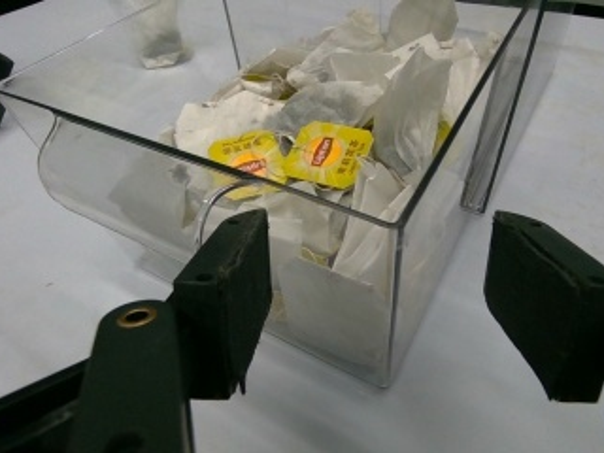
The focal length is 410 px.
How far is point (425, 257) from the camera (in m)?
0.13
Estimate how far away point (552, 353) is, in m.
0.07
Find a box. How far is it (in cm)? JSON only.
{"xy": [361, 253], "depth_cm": 10.3}
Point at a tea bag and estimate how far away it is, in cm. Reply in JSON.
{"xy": [427, 23], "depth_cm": 18.9}
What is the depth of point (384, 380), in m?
0.15
